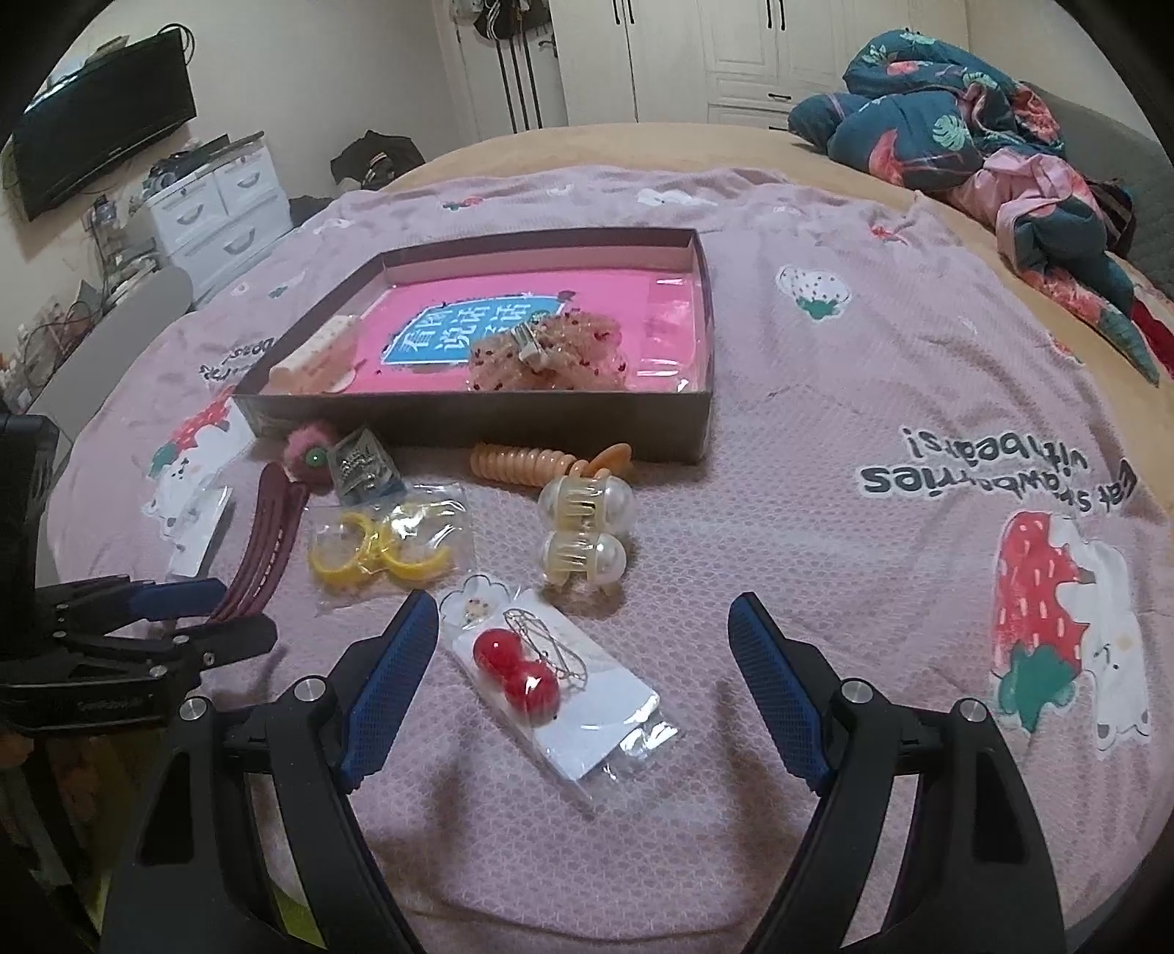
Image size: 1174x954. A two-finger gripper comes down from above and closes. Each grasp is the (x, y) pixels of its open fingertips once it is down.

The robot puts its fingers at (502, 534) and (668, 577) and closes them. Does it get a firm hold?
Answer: Yes

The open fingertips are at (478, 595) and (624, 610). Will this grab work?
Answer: No

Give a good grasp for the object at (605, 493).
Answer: [[515, 542], [657, 549]]

